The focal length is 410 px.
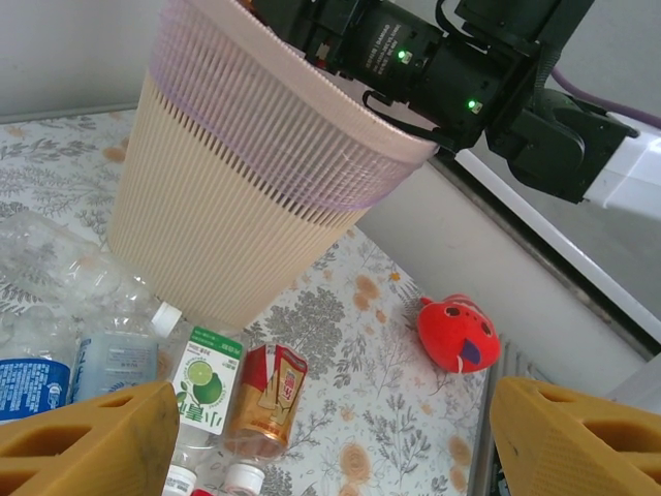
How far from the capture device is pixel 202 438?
1.080 ft

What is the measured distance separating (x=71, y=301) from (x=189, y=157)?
19.4 cm

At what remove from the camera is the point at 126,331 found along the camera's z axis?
0.341 meters

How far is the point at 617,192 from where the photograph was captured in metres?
0.277

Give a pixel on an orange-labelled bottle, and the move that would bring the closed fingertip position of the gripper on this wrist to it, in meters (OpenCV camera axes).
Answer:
[271,391], offset (-0.052, 0.095, 0.275)

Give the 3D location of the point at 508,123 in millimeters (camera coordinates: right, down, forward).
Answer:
(121, -82, 267)

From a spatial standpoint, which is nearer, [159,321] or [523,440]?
[523,440]

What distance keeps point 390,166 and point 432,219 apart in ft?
1.884

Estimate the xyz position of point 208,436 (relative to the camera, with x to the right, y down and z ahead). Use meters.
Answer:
(-0.096, 0.154, 0.331)

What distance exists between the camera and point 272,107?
25.5 cm

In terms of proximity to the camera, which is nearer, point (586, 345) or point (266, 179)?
point (266, 179)

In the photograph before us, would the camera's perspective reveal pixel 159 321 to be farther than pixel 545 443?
Yes

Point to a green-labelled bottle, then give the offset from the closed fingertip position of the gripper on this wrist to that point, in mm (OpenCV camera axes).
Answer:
(208, 383), offset (-106, 85, 266)

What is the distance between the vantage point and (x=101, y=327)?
336 mm

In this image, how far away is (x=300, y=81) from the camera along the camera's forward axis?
241 millimetres

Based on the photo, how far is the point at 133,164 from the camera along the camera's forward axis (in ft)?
1.115

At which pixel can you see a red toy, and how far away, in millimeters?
(457, 333), 578 millimeters

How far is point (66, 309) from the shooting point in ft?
1.216

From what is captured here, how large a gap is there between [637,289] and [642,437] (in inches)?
32.13

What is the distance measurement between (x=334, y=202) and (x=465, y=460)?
1.403ft
